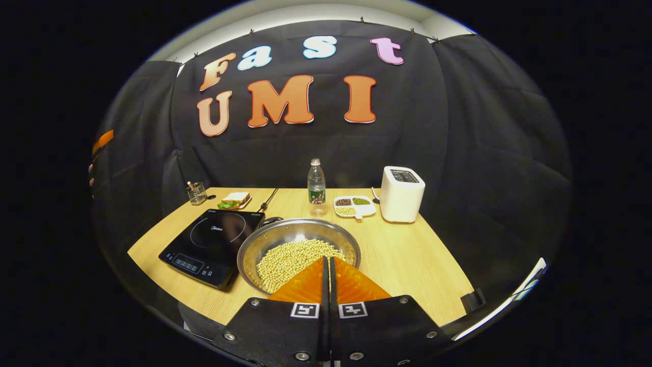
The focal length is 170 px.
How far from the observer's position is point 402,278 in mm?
297

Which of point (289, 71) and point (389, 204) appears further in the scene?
point (289, 71)

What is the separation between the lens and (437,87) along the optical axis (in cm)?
58.3

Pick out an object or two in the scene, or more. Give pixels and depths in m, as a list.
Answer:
- induction cooktop (214, 244): 0.345 m

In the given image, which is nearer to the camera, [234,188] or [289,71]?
[289,71]

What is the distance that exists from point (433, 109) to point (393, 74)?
30.5cm

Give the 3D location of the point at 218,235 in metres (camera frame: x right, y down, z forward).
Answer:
(-0.320, 0.160, 0.386)

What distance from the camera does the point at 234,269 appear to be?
28.7 cm

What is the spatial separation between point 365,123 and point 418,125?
0.295 m

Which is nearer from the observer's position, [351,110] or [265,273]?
[265,273]

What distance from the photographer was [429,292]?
23.3cm

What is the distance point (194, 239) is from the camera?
347 mm

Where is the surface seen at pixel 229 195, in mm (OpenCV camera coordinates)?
(-456, 45, 671)

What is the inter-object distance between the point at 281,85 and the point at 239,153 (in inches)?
19.59

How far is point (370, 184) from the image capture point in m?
0.895

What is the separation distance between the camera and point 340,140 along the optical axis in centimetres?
79.7

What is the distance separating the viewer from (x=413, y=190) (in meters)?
0.458

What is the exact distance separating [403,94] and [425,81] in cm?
19.9
